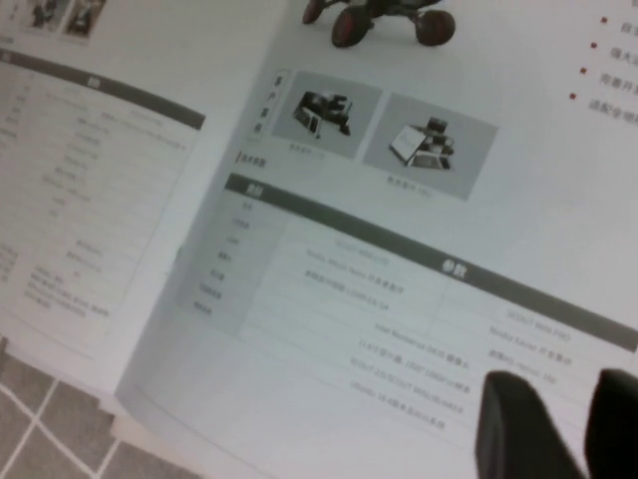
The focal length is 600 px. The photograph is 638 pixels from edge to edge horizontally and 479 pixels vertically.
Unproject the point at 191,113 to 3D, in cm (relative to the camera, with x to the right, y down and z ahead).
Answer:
(-5.9, -6.5, 28.5)

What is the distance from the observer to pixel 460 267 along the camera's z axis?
0.732 ft

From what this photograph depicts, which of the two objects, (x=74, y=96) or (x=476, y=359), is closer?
(x=476, y=359)

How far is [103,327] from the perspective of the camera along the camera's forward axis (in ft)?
0.92

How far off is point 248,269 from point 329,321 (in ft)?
0.14

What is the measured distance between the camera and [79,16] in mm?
323

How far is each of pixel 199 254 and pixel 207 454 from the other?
8.4cm

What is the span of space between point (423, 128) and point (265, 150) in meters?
0.07

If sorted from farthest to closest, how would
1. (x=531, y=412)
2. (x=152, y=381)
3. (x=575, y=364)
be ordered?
(x=152, y=381) → (x=575, y=364) → (x=531, y=412)

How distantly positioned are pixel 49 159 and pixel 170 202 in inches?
3.03

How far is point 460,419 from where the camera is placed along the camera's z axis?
0.21m

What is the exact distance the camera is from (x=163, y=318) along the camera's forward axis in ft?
0.89

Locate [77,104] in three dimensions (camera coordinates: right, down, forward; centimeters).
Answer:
(-12.2, -7.5, 30.9)

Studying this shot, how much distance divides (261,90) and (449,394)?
0.504ft

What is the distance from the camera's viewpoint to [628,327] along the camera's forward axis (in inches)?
8.33

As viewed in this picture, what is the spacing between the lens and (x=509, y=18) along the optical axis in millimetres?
234

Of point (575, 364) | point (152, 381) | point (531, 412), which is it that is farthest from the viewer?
point (152, 381)

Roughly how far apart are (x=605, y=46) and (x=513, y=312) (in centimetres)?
10.6

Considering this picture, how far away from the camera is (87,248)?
291 millimetres

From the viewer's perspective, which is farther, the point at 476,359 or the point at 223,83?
the point at 223,83

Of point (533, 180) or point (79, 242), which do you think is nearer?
point (533, 180)

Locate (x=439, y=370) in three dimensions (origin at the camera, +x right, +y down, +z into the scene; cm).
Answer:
(4.4, 4.3, 21.9)

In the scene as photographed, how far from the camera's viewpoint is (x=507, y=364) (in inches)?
8.48
